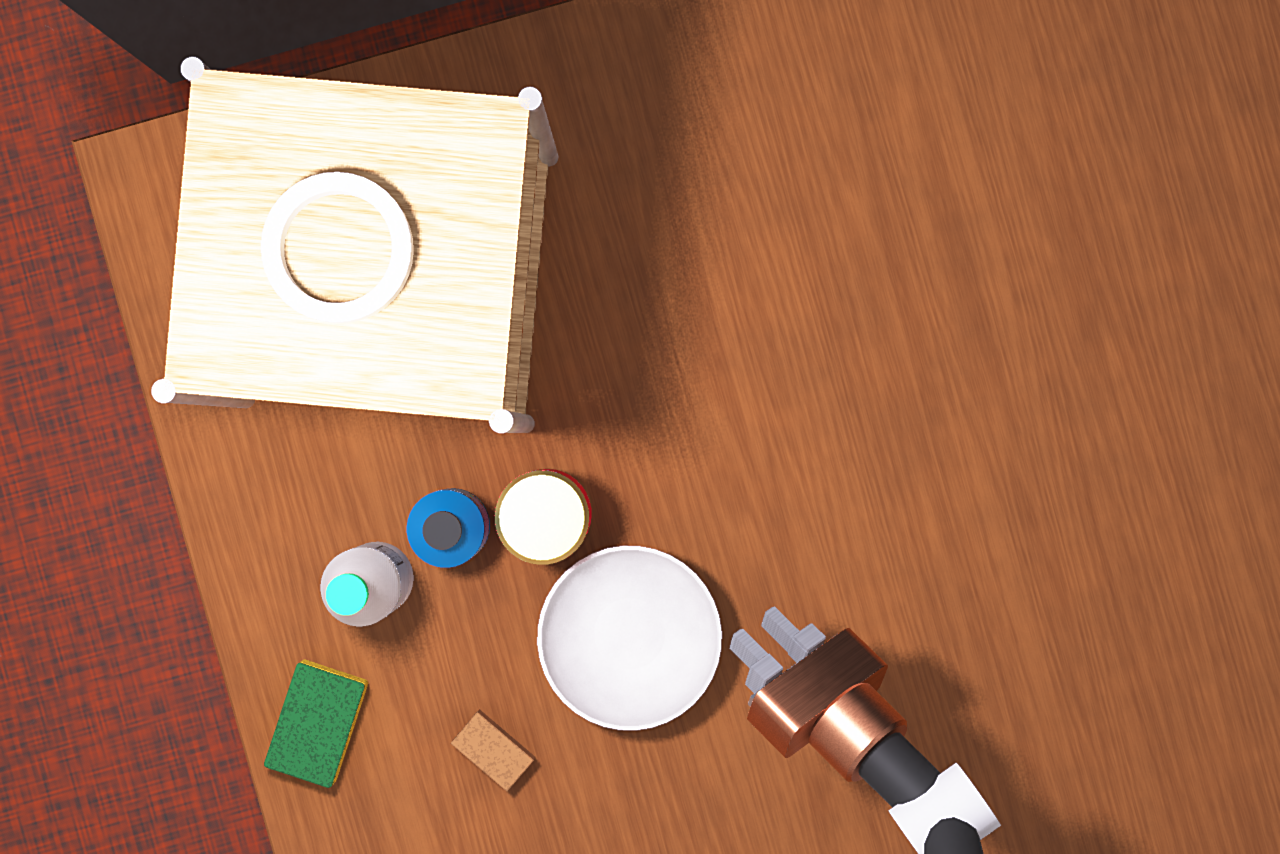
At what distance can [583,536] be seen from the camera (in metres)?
2.090

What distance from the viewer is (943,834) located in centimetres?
195.4

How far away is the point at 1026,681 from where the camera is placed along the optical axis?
7.209 ft

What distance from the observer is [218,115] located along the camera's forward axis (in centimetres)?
181.9

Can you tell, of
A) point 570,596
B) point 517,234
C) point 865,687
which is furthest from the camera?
point 570,596

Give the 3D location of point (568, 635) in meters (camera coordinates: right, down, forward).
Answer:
(-0.059, 0.171, 2.185)

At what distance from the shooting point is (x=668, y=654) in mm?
2192

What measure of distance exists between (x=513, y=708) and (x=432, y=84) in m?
0.518

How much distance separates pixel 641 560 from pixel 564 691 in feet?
0.404

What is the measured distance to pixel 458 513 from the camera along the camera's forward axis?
2092 millimetres

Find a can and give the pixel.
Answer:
[543, 516]

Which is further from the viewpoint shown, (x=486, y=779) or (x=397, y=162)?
(x=486, y=779)

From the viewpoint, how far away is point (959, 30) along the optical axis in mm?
2199

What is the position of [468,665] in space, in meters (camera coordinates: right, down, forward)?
(-0.141, 0.196, 2.197)

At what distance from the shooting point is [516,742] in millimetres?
2186

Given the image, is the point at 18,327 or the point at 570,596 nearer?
the point at 570,596

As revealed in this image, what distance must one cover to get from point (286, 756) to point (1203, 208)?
87.4cm

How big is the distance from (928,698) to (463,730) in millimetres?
383
